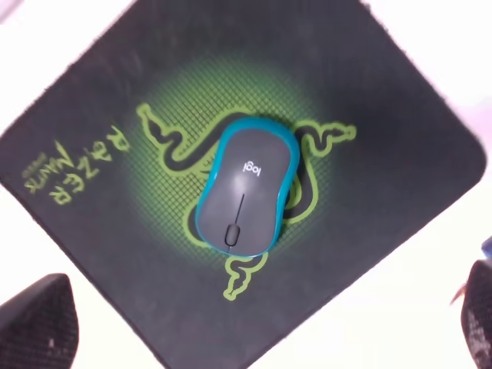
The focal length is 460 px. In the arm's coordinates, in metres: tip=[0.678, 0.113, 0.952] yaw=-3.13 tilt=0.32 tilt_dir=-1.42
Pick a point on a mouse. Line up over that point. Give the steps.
Mouse: at (241, 201)
Where the gripper would land: (266, 208)
Gap right in the picture ~ -0.016 m
Gap up in the picture ~ 0.005 m
Picture right, in the arm's axes = (cos(yaw), sin(yaw)) = (cos(-3.13), sin(-3.13)) = (-1.000, -0.012)
Picture up, in the arm's axes = (-sin(yaw), cos(yaw)) = (0.012, -1.000)
Move = gap right * picture right + gap up * picture up = -0.016 * (-1.000, -0.012) + 0.005 * (0.012, -1.000) = (0.016, -0.005) m
New position = tip + move = (0.678, 0.113) + (0.016, -0.005) = (0.694, 0.108) m
Length of the move = sqrt(0.016**2 + (-0.005)**2) = 0.017 m
Lined up before the move (within 0.02 m)? 0.017 < 0.02, so yes
